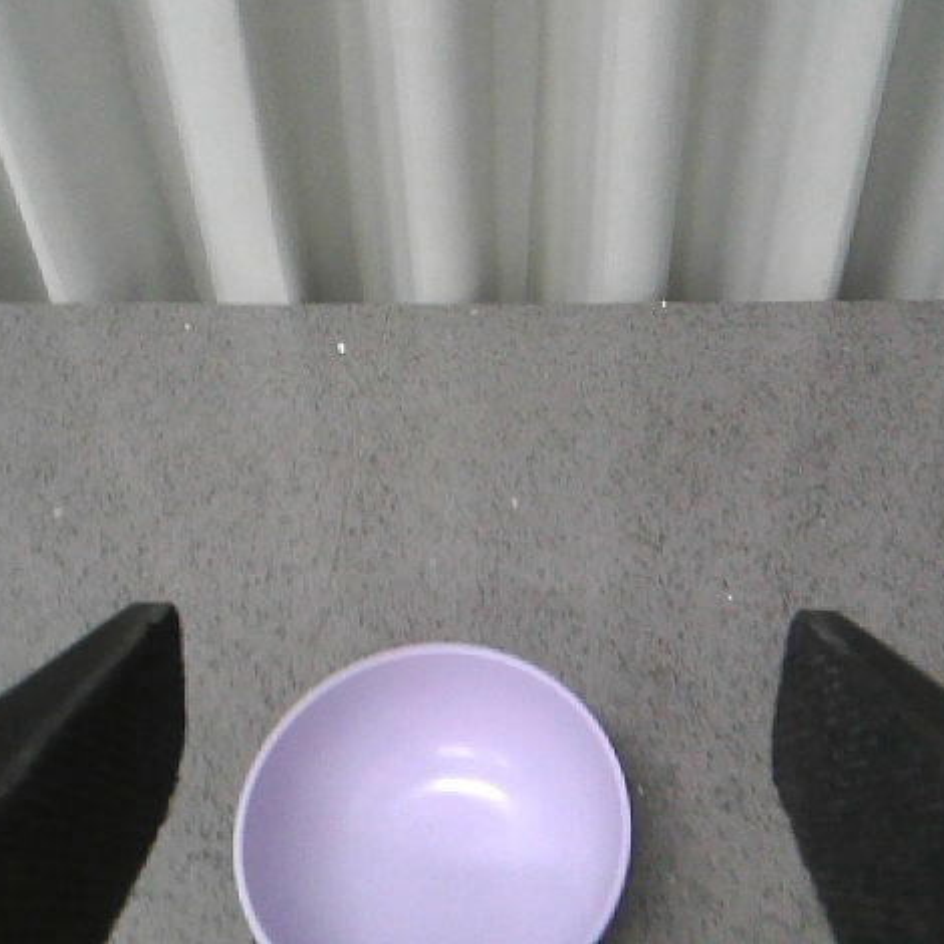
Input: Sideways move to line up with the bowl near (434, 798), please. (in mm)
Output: 19 mm to the left
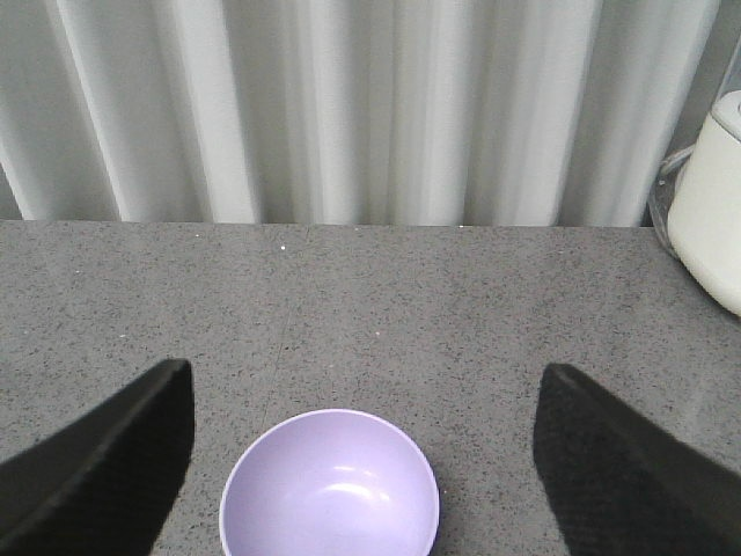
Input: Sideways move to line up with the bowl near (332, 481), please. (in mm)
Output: 24 mm to the left
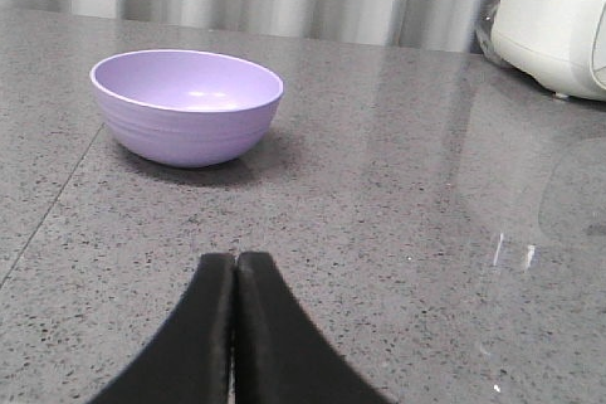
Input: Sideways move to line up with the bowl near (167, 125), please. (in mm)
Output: 41 mm to the left
